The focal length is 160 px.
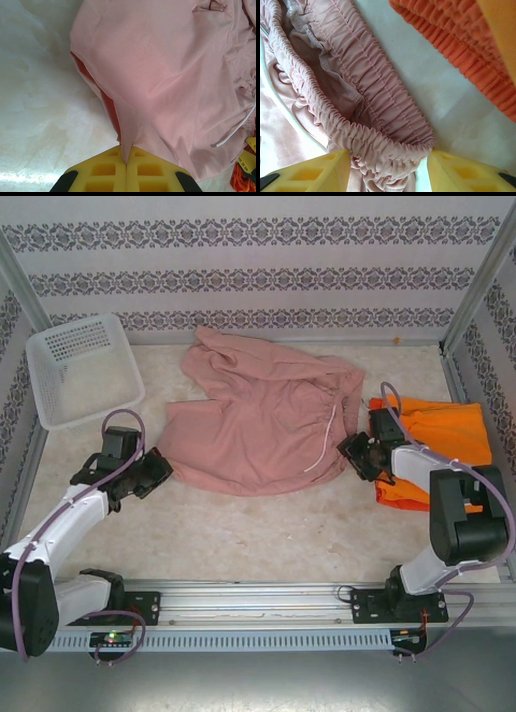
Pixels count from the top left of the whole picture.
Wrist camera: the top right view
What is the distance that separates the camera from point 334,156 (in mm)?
81

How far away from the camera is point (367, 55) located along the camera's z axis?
3.74 inches

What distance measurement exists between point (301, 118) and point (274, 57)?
47mm

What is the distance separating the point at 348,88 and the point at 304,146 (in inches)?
3.25

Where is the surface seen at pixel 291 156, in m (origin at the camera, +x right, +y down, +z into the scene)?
(-0.089, 0.054, 0.143)

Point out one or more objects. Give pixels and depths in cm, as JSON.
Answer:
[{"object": "gathered pink waistband", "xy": [380, 116], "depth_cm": 9.5}]

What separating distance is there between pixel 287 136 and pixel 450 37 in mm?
148

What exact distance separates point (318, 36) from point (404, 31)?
57mm

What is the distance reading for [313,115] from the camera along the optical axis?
0.363 feet

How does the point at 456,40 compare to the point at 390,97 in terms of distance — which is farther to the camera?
the point at 390,97

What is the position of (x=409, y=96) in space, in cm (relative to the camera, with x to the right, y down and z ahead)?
(1.2, -0.1, 9.2)

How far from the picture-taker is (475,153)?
86 millimetres

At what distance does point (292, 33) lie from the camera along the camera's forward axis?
4.15 inches

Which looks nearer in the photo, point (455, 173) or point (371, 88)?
point (455, 173)

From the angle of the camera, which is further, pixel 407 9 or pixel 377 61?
pixel 377 61

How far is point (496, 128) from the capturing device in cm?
7.7

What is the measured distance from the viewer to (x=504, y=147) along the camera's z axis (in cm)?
7.7

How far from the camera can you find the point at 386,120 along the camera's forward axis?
0.310 ft
